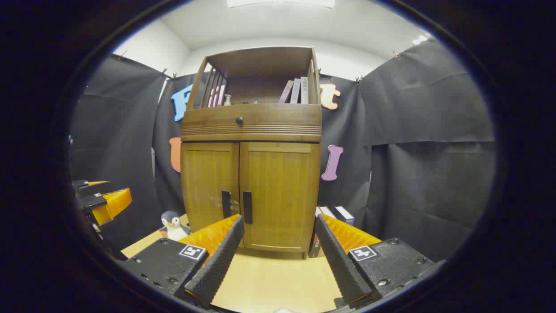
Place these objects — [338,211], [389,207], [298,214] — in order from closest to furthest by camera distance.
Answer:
[298,214]
[338,211]
[389,207]

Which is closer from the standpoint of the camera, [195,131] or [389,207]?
[195,131]

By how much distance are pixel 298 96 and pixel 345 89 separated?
0.692 m

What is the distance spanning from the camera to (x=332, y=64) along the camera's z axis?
109.0 cm

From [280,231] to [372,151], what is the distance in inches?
39.13

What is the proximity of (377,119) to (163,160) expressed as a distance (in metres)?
1.691

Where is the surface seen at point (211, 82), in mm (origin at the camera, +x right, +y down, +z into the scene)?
(-402, -508, 691)

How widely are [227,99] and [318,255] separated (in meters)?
1.150

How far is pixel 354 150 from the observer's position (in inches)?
41.66

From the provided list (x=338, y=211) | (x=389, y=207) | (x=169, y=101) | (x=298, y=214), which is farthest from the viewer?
(x=169, y=101)

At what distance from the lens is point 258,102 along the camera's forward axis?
896mm

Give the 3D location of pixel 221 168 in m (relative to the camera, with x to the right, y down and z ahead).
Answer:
(-0.211, 0.049, 0.502)

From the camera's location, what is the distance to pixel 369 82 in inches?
35.50

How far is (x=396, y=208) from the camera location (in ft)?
1.957

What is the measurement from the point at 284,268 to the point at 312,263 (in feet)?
0.437

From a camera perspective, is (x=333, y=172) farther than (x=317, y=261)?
Yes

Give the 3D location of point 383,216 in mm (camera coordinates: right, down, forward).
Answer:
(749, 474, 733)

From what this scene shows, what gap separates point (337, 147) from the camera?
1048 millimetres

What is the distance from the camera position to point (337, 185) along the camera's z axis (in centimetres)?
106.0

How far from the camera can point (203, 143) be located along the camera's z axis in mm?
503

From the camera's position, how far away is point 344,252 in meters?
0.072

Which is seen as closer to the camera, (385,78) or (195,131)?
(195,131)

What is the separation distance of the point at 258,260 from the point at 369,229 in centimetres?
91.2
